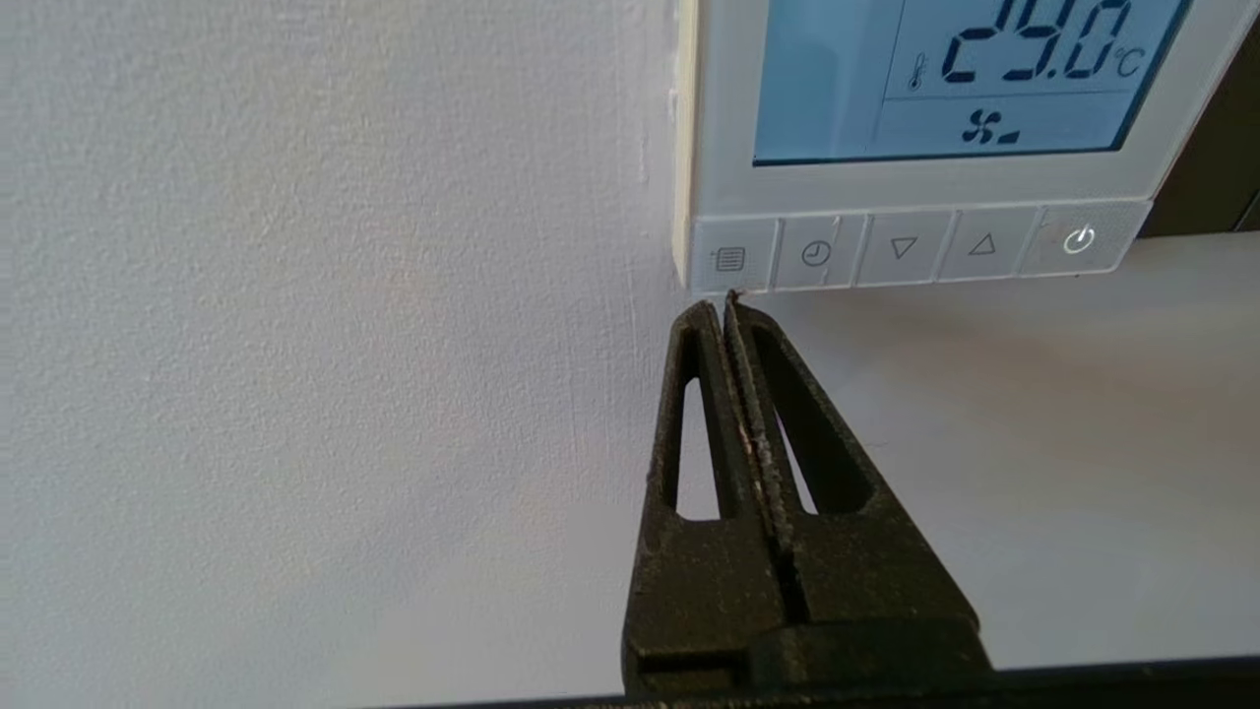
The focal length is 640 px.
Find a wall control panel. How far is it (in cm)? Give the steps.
Position in the image: (926, 186)
Endpoints: (676, 148), (1182, 148)
Apparent size = 1182 − 676 = 506 px
Actual size ≈ 8.8 cm
Distance from the camera = focal length × actual size / apparent size = 640 × 8.8 / 506 = 11.1 cm
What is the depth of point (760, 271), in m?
0.117
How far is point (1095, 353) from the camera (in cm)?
16.0
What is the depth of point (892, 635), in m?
0.064
